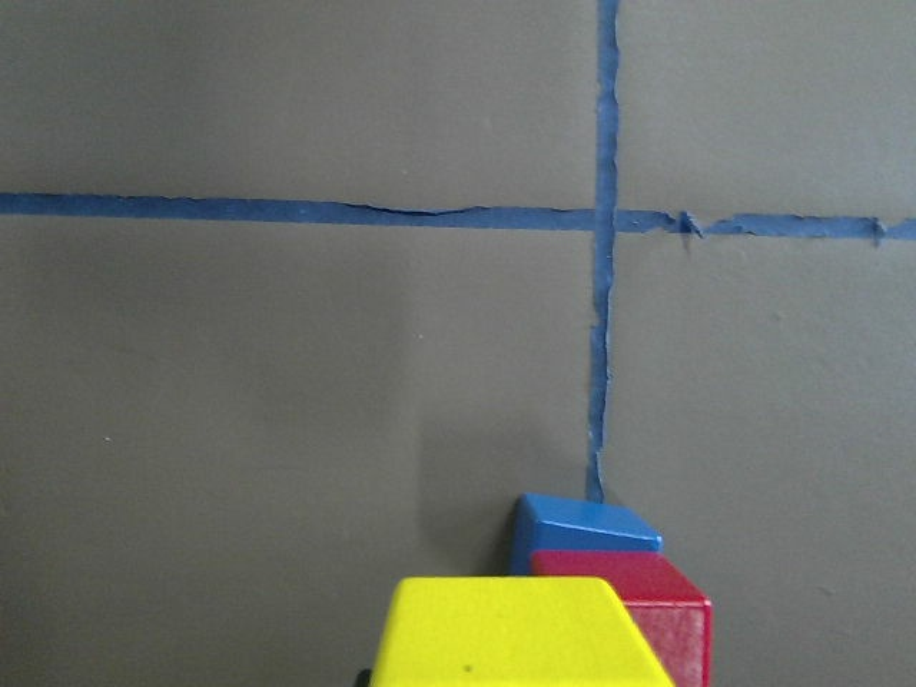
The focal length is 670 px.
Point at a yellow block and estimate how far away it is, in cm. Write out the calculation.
Location: (455, 630)
Endpoints: (384, 631), (639, 631)
Apparent size = 639 - 384 = 255 px
True size: about 5.1 cm
Depth = focal length * true size / apparent size = 670 * 5.1 / 255 = 13.4 cm
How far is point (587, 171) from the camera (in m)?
0.301
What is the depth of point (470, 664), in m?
0.122
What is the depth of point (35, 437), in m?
0.292
